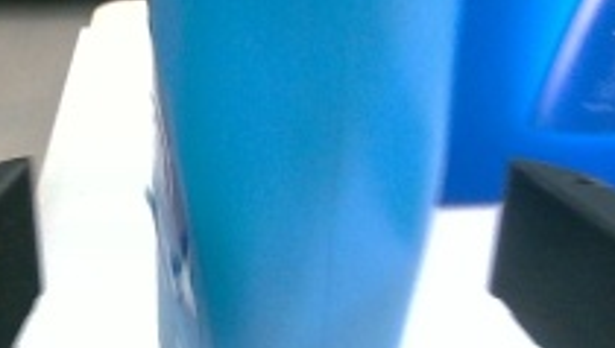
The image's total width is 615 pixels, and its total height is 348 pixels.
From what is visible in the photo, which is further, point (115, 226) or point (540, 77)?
point (115, 226)

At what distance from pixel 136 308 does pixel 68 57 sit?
1654mm

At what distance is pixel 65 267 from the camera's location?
0.906 feet

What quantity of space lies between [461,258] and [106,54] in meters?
0.271

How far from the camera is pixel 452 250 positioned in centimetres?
30.3

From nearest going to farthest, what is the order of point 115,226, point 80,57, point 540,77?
point 540,77, point 115,226, point 80,57

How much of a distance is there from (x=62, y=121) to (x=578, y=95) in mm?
269

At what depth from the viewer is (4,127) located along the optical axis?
1473mm

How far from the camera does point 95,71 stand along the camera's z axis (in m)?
0.407

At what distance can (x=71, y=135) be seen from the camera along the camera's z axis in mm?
351

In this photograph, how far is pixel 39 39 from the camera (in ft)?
5.958

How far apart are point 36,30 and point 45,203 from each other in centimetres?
176.3

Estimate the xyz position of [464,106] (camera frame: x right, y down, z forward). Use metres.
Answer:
(0.066, -0.029, 0.287)

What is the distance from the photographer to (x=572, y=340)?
0.089 metres

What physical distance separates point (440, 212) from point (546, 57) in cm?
8.8

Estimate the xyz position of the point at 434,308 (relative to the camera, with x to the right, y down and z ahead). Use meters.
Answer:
(0.051, 0.056, 0.277)

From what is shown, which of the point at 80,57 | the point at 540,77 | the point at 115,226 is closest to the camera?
the point at 540,77

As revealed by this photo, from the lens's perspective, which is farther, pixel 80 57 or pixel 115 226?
pixel 80 57

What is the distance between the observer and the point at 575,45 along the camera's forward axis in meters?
0.271

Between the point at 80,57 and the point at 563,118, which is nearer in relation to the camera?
the point at 563,118

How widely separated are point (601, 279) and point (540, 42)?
0.669ft

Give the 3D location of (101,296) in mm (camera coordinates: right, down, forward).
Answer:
(-89, 53, 266)

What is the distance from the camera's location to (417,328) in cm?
26.7
